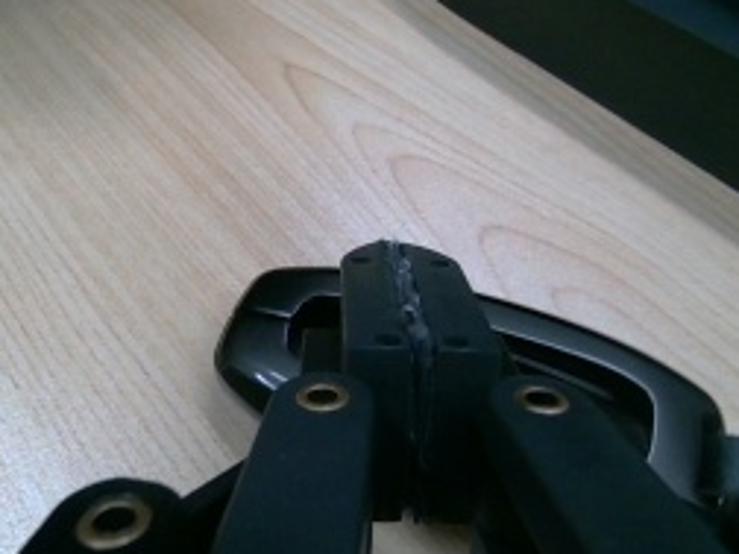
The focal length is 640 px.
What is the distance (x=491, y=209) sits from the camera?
0.498ft

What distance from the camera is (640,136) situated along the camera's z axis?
16.7cm

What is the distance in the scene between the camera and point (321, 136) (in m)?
0.163

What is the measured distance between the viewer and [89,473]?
0.370 feet

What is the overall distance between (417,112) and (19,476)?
0.124m

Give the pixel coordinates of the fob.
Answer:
(605,364)

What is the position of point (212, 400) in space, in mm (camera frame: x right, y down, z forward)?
(-30, 24, 122)

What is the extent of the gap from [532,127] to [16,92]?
139 millimetres

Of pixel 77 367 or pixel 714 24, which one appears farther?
pixel 714 24

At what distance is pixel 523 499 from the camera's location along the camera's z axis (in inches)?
2.48

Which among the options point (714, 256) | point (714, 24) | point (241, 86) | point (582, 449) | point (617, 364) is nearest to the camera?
point (582, 449)

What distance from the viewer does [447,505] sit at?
81 millimetres

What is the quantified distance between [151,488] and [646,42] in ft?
0.481

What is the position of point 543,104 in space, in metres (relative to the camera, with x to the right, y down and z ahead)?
(0.047, -0.046, 0.173)

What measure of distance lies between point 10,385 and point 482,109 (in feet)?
0.426

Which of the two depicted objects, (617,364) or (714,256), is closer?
(617,364)

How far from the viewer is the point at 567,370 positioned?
98 mm

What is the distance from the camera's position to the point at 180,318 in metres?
0.132
